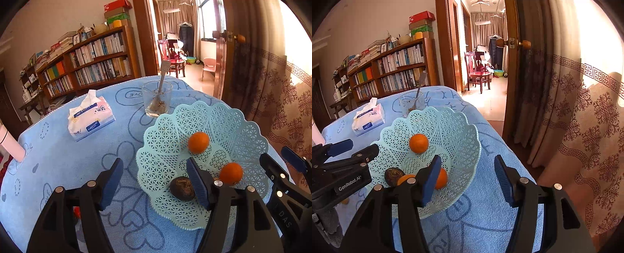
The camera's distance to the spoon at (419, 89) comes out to 32.4 centimetres.
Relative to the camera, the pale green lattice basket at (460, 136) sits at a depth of 21.1 centimetres.
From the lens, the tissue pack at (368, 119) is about 29.1 centimetres away.
